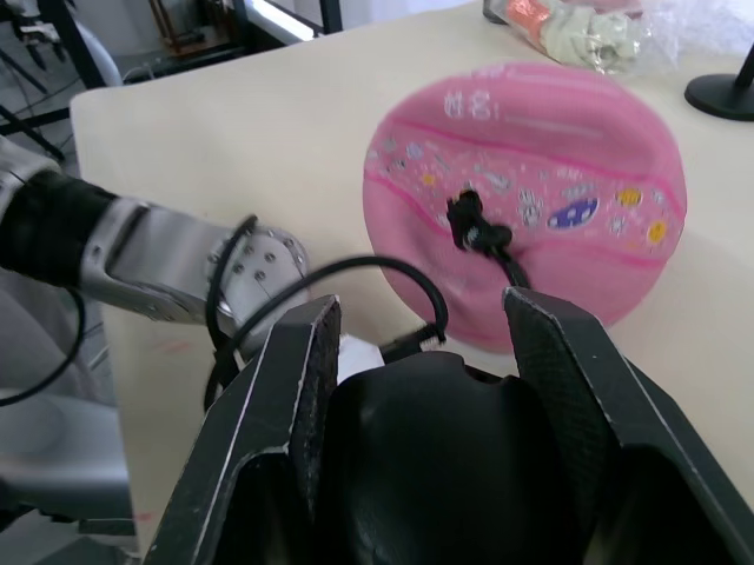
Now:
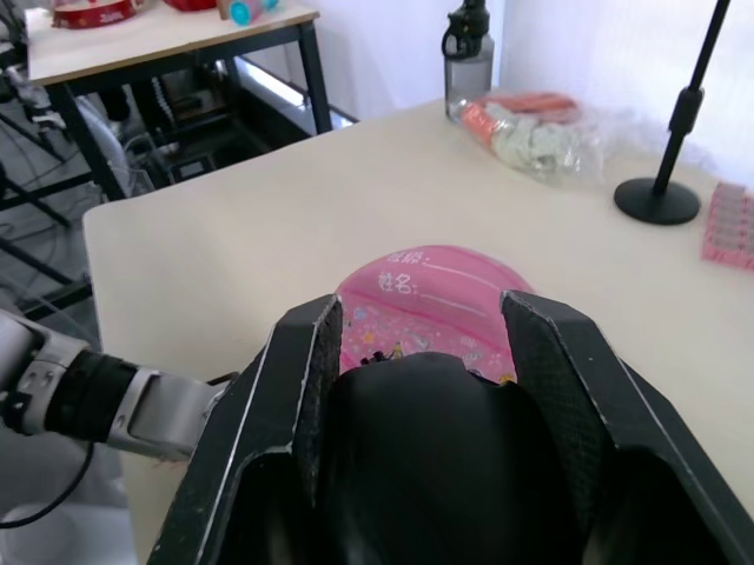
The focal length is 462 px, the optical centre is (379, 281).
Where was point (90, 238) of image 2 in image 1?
[77, 122]
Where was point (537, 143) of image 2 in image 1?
[598, 29]
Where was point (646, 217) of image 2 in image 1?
[725, 110]
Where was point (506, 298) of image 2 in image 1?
on the gripper
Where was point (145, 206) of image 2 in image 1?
[137, 94]
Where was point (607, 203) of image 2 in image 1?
[676, 99]
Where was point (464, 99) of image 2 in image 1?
out of view
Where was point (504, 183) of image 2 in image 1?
hidden
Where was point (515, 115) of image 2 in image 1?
[570, 5]
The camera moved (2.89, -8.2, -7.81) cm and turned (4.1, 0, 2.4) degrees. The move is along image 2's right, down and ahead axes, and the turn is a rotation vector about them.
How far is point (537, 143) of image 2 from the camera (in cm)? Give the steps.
In image 1: (598, 29)
Lens distortion: small
Without the rotation = (598, 29) rotated by (-4.1, 0, -2.4) degrees = (580, 62)
Shift in y = 62 − 143 = -81 px
Pixels from centre = 62 − 281 = -219 px
Depth = (focal length × move down − pixels from centre × move ahead) ÷ shift = (462 × (-8.2) − (-219) × (-7.81)) ÷ (-81) = (-3788.4 − 1710.39) ÷ (-81) = -5498.79 ÷ (-81) = 67.9 cm
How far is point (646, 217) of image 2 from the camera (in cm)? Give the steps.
In image 1: (725, 110)
Lens distortion: small
Without the rotation = (725, 110) rotated by (-4.1, 0, -2.4) degrees = (710, 133)
Shift in y = 133 − 217 = -84 px
Pixels from centre = 133 − 281 = -148 px
Depth = (focal length × move down − pixels from centre × move ahead) ÷ shift = (462 × (-8.2) − (-148) × (-7.81)) ÷ (-84) = (-3788.4 − 1155.88) ÷ (-84) = -4944.28 ÷ (-84) = 58.9 cm
